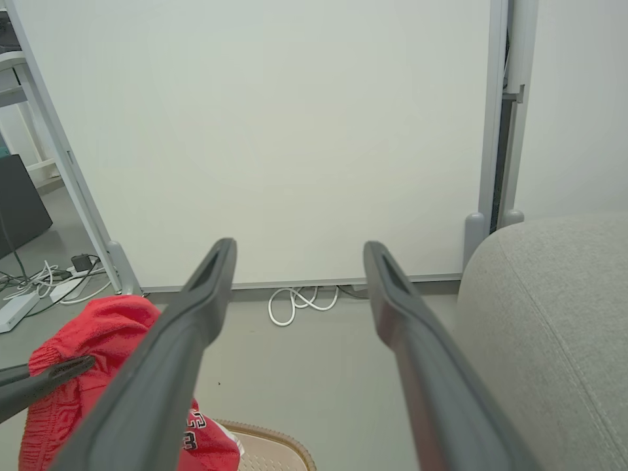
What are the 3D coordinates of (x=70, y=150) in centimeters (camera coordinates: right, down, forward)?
(-61.5, -21.6, 76.6)

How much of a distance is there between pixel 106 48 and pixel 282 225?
0.545 metres

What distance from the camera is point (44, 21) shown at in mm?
631

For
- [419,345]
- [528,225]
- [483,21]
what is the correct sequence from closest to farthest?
[419,345] → [528,225] → [483,21]

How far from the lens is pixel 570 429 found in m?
0.232

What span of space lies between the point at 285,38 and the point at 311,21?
0.185ft

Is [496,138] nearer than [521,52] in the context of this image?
No

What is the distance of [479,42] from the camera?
0.574 meters

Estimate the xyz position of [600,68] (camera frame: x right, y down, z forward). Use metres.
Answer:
(0.518, -0.302, 0.565)

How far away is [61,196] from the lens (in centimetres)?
249.0

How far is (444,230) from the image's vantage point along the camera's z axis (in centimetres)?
75.5

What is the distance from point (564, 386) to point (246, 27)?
71.2cm

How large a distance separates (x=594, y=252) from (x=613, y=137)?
0.439 m

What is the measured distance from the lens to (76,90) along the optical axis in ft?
2.277

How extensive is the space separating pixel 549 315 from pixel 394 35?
531 mm

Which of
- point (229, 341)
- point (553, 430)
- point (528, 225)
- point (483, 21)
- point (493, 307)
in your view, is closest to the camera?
point (553, 430)

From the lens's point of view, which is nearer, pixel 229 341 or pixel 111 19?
pixel 111 19

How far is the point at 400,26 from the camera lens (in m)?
0.576

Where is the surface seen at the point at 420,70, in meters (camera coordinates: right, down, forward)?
(0.201, -0.313, 0.606)

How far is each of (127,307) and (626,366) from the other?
388mm

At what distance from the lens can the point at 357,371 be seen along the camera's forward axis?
26.72 inches

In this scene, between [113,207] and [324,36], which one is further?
[113,207]

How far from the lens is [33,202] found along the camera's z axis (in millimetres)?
1872
